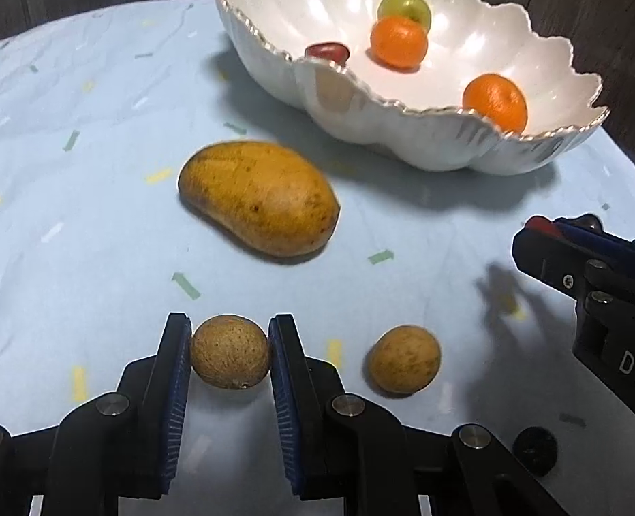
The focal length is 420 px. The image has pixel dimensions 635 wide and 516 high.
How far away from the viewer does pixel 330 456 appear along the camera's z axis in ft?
0.238

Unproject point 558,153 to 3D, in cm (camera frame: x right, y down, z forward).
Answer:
(13.0, -5.0, 18.9)

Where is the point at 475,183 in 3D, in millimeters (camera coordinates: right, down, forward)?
(98, -42, 239)

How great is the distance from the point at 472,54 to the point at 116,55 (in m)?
0.305

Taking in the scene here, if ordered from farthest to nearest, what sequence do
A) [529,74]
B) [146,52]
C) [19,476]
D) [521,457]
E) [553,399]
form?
[529,74] → [146,52] → [553,399] → [521,457] → [19,476]

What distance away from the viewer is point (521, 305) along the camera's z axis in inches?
7.48

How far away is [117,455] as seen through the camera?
65mm

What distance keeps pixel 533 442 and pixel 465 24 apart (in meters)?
0.345

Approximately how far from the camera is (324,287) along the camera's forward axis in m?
0.179

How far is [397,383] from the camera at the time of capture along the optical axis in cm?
14.3

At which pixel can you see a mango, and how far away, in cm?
(258,196), 16.3 cm

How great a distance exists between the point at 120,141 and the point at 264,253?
0.110 meters

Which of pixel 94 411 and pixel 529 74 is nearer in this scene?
pixel 94 411

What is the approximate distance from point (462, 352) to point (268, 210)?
102mm

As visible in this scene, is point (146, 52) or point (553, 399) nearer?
point (553, 399)

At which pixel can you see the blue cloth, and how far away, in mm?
[31, 235], 160 mm

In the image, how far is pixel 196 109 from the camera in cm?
23.8

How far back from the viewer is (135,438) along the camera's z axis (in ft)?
0.226

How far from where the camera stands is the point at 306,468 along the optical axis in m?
0.069

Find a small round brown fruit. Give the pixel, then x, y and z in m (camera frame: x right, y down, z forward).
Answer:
(229, 350), at (-0.022, 0.025, 0.106)
